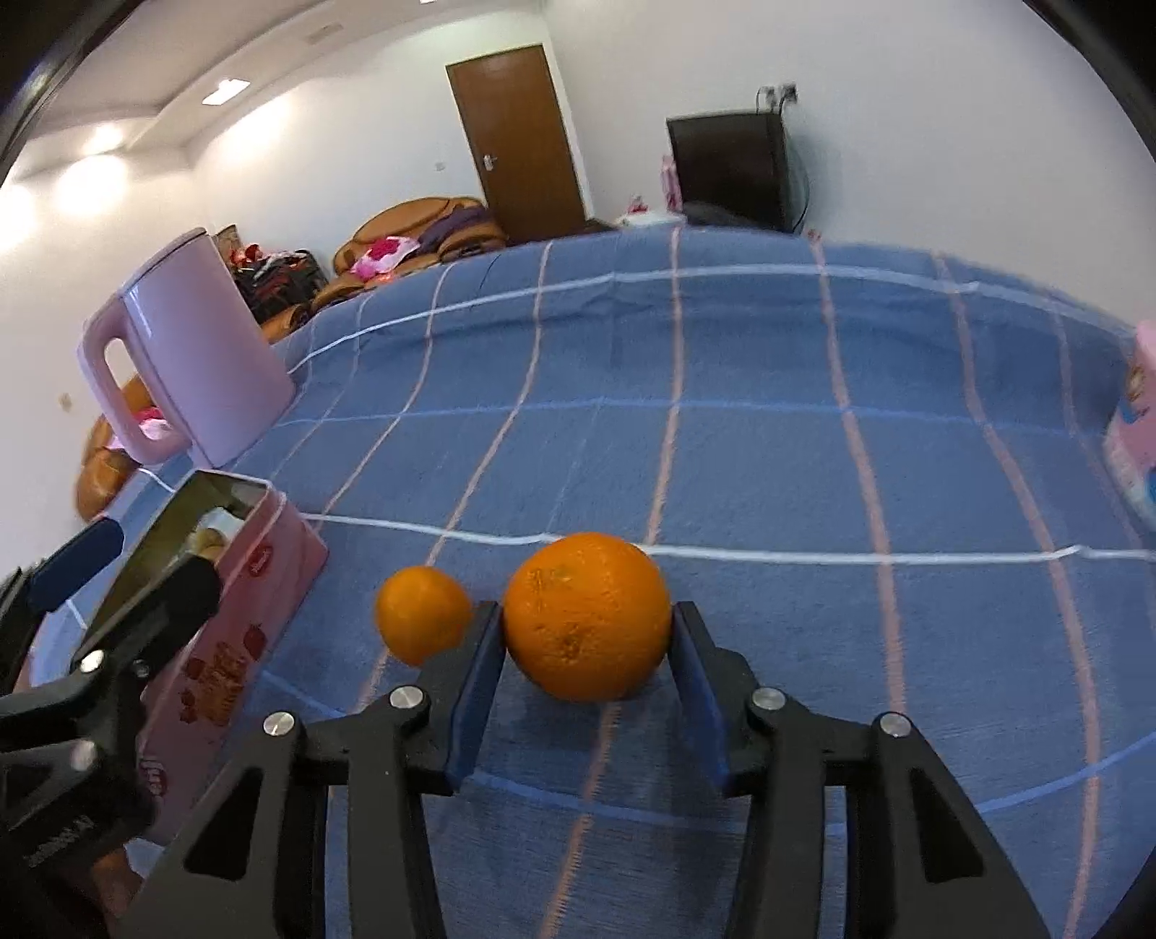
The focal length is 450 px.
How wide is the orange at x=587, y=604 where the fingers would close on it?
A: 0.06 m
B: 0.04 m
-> B
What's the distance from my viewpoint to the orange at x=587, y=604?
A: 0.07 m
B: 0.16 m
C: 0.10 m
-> C
